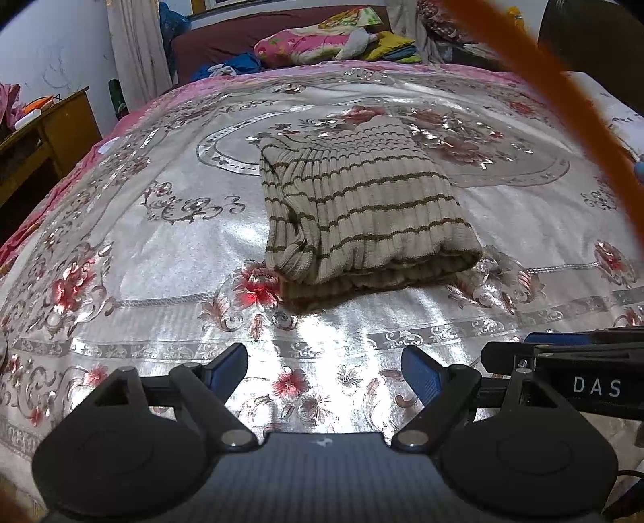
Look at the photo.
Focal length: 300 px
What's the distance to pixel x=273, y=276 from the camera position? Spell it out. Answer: twenty-six centimetres
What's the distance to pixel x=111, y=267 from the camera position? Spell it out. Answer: twenty-nine centimetres
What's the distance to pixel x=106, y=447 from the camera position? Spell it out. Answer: five centimetres
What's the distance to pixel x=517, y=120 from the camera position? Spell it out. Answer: fifty-six centimetres
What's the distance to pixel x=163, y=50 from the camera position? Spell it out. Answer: one hundred forty-eight centimetres
